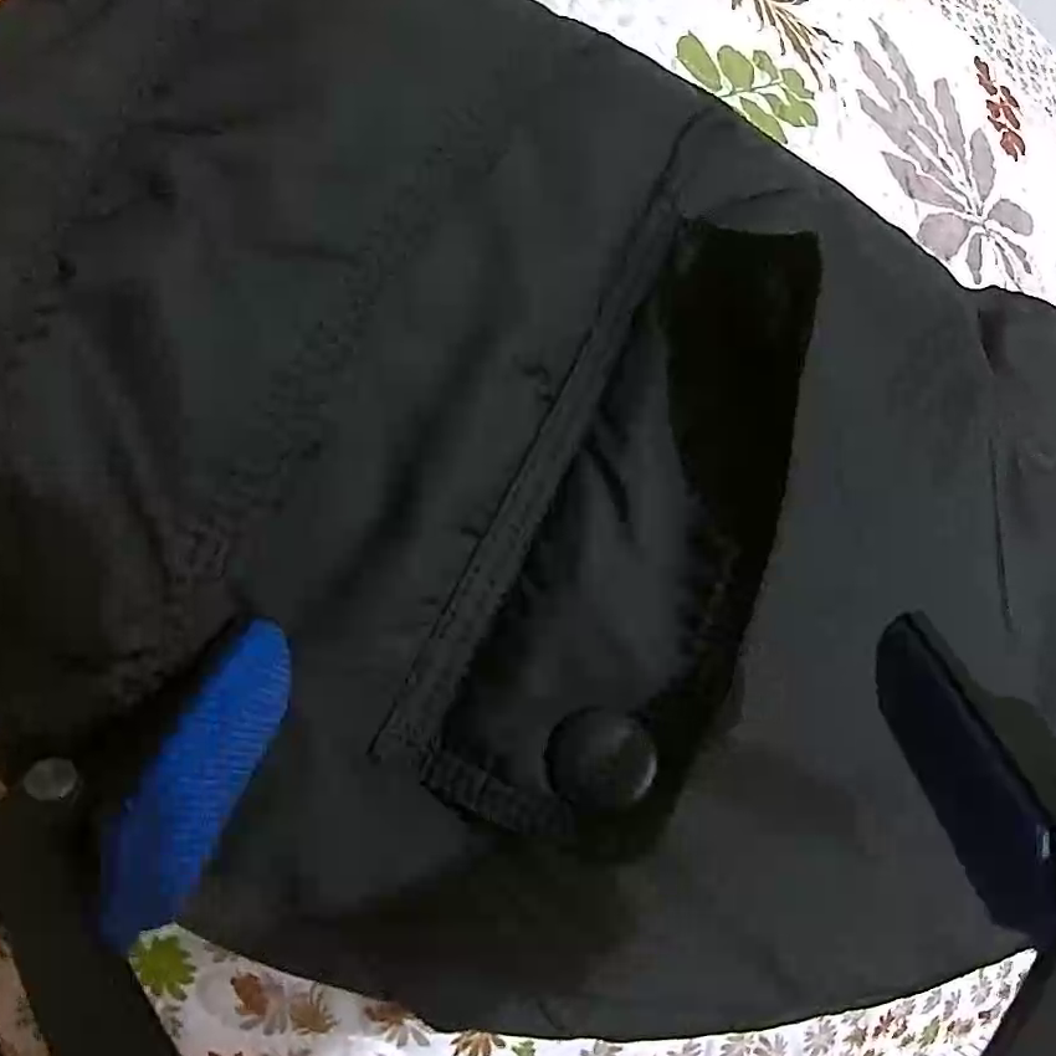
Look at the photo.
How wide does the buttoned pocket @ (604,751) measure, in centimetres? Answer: ~4.7 cm
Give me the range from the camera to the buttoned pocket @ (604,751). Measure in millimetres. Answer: ~122 mm
